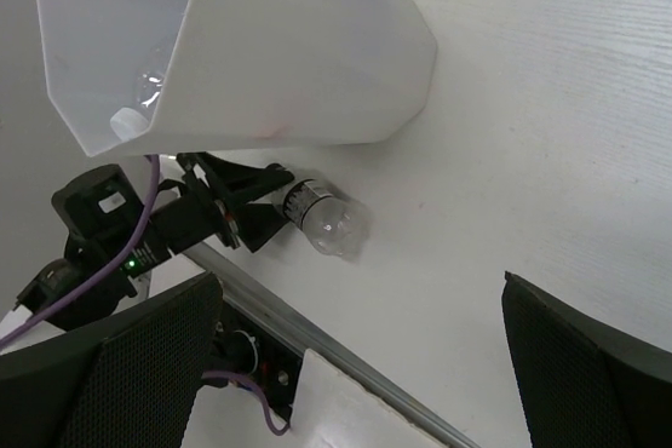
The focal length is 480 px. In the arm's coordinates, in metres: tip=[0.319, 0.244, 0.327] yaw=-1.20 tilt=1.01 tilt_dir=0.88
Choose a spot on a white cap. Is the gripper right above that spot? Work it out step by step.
White cap: pixel (128, 124)
Where the gripper would land: (604, 233)
Error right in the image ~ -0.248 m
Error up in the image ~ 0.079 m
Image right, in the arm's axes = (cos(yaw), sin(yaw)) = (cos(-1.20), sin(-1.20)) = (0.362, -0.932)
Image up, in the arm's axes = (-sin(yaw), cos(yaw)) = (0.932, 0.362)
Move = error right * image right + error up * image up = -0.248 * (0.362, -0.932) + 0.079 * (0.932, 0.362) = (-0.016, 0.260) m
Target = tip + move = (0.319, 0.244) + (-0.016, 0.260) = (0.303, 0.504) m
Distance to move = sqrt((-0.016)**2 + 0.260**2) = 0.260 m
Lined up (within 0.02 m)? 0.260 >= 0.02, so no
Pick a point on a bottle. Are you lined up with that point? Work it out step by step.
Bottle: pixel (333, 223)
Where the gripper would land: (604, 233)
Error right in the image ~ -0.281 m
Error up in the image ~ 0.002 m
Image right, in the arm's axes = (cos(yaw), sin(yaw)) = (cos(-1.20), sin(-1.20)) = (0.362, -0.932)
Image up, in the arm's axes = (-sin(yaw), cos(yaw)) = (0.932, 0.362)
Move = error right * image right + error up * image up = -0.281 * (0.362, -0.932) + 0.002 * (0.932, 0.362) = (-0.100, 0.263) m
Target = tip + move = (0.319, 0.244) + (-0.100, 0.263) = (0.219, 0.507) m
Distance to move = sqrt((-0.100)**2 + 0.263**2) = 0.281 m
Lined up (within 0.02 m)? 0.281 >= 0.02, so no
